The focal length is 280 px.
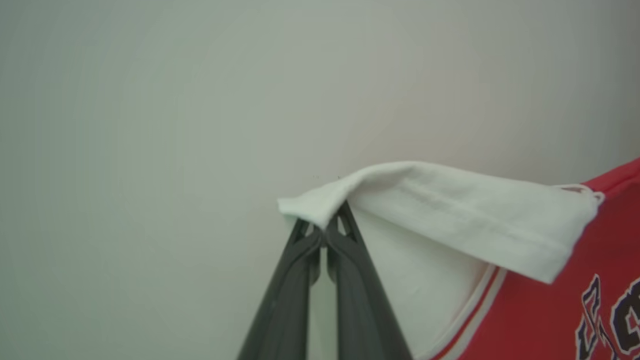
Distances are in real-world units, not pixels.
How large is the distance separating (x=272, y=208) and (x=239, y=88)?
15.2 cm

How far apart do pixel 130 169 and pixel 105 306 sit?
0.558 ft

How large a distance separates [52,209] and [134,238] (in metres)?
0.09

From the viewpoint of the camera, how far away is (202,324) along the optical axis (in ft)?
1.17

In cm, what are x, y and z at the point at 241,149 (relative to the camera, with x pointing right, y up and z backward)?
(-9.5, 3.7, -33.9)

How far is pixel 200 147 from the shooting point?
0.33 m

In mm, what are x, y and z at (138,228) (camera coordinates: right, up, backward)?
(-211, -56, -317)

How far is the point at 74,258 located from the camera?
0.30m

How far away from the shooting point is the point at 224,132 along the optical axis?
329 millimetres

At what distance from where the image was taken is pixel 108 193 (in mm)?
301

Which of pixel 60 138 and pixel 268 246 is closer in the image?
pixel 60 138

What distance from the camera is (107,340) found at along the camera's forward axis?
32.0 cm

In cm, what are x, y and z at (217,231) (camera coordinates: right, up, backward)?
(-13.0, -6.5, -34.8)

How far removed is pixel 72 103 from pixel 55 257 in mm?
170

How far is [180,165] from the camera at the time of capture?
1.058 ft

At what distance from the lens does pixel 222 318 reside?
365mm

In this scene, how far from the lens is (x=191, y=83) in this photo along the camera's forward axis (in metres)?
0.30

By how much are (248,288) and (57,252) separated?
220mm

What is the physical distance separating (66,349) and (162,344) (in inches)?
4.20
